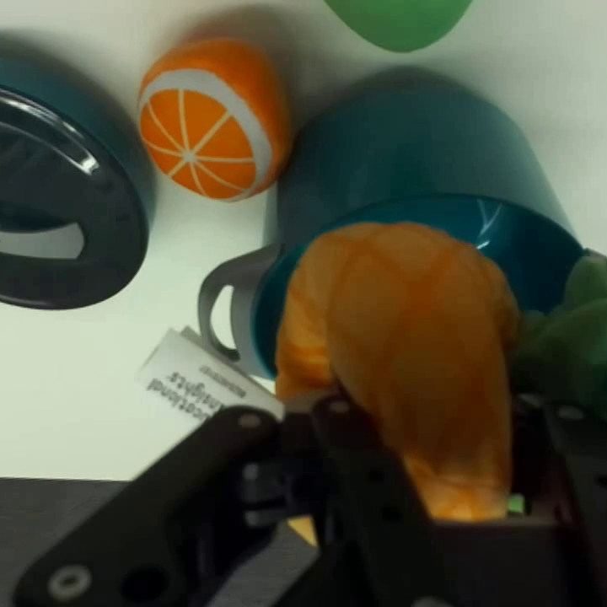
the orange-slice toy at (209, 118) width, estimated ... 5.0 cm
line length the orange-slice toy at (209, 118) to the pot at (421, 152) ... 6.8 cm
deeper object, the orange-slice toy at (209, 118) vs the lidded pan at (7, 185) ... the lidded pan
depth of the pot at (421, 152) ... 18.8 cm
